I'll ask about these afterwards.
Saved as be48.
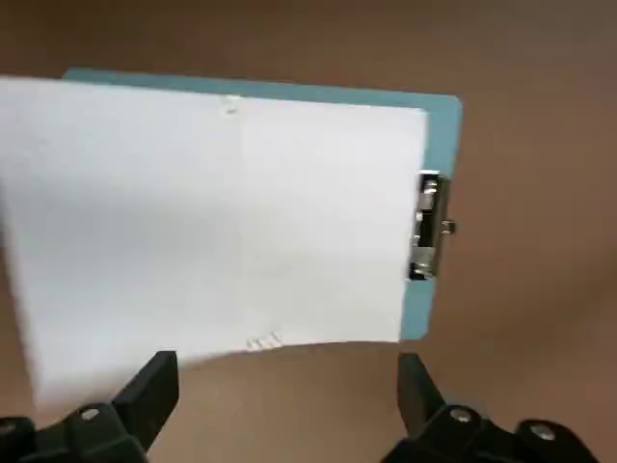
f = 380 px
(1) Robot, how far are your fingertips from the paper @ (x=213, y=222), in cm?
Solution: 18
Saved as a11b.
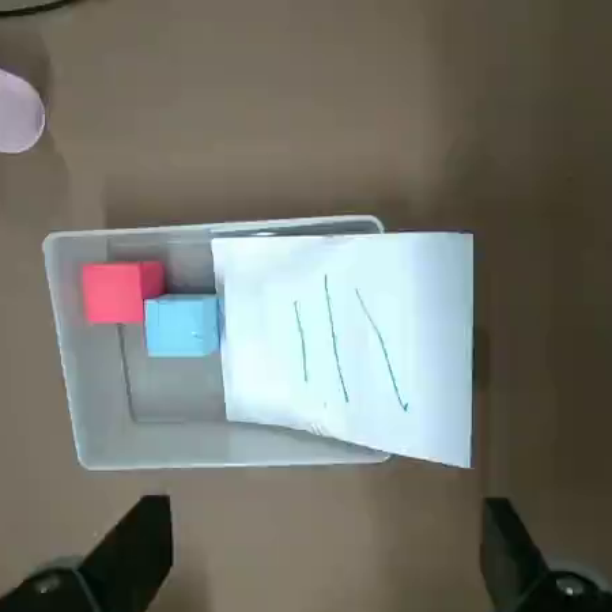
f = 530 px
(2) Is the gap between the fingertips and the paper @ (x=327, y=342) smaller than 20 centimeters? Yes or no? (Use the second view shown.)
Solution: No.
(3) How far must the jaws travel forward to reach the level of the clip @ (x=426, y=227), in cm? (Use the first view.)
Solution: 17
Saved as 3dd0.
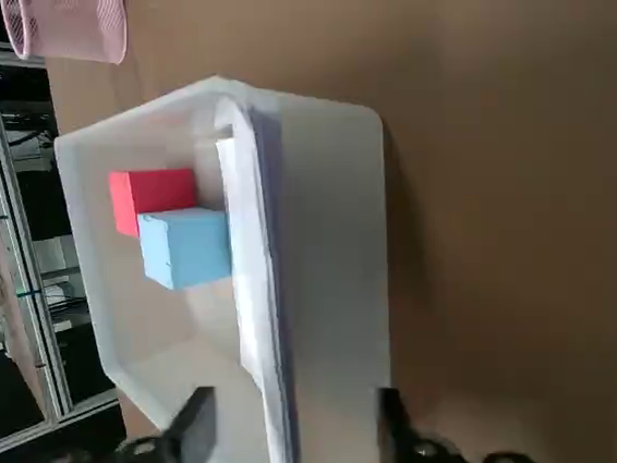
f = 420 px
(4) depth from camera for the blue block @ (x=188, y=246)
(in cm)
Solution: 36
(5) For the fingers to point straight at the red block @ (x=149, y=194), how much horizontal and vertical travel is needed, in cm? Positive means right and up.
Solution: -15, +9
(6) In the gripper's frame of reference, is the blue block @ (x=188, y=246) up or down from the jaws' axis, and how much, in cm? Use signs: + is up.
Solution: +4
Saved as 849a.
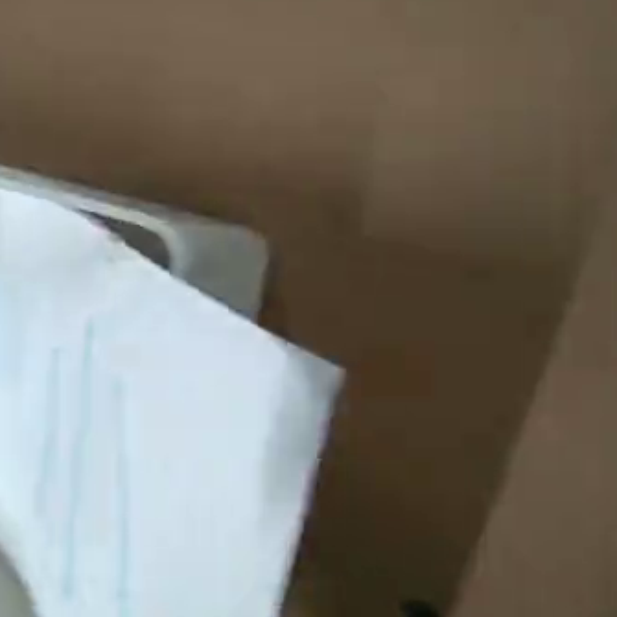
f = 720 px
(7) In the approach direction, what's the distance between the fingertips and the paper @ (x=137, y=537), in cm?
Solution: 11
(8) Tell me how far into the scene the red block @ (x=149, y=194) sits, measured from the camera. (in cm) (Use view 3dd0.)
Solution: 39
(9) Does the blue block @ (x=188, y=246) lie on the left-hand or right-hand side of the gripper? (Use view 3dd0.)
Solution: left
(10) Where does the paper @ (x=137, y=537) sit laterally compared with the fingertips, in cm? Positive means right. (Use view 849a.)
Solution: -3
